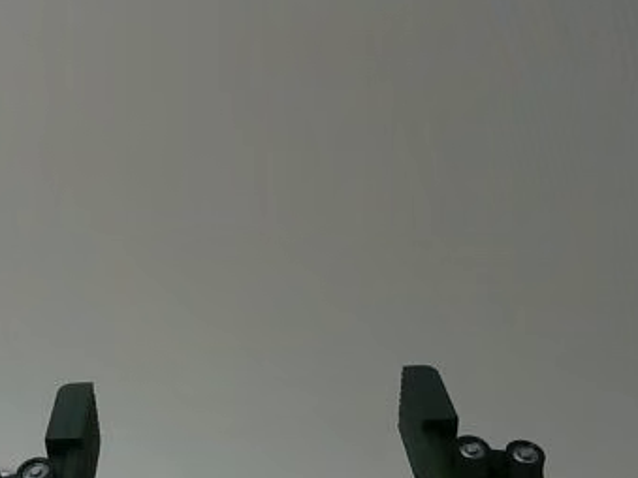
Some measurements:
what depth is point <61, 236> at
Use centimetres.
35.5 centimetres

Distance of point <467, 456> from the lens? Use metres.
0.154 metres

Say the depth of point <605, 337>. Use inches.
10.5 inches

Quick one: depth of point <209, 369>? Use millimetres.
367 millimetres

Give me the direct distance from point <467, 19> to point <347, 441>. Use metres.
0.210 metres

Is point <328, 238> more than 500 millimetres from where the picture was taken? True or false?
False

